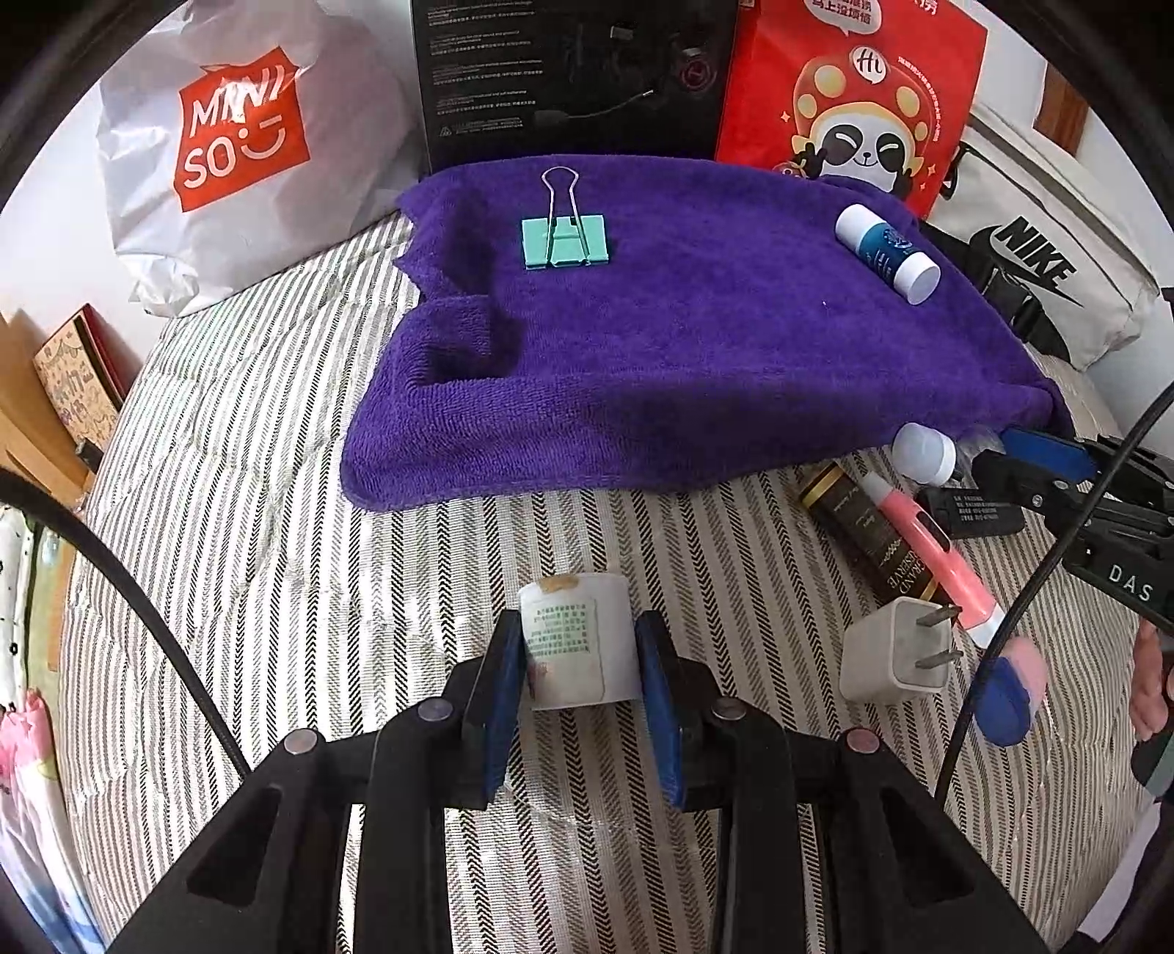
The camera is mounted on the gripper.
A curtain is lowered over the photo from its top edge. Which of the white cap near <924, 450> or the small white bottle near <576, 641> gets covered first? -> the white cap
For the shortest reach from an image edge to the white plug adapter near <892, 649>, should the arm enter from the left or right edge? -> right
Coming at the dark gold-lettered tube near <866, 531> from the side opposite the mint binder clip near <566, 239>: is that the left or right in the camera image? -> right
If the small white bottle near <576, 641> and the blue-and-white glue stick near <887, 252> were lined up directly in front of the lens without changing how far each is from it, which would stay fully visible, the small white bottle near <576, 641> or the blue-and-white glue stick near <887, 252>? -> the small white bottle
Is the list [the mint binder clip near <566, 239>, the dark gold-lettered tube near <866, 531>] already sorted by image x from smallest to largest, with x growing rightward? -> yes
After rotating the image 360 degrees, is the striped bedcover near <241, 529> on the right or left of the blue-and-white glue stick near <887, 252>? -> left
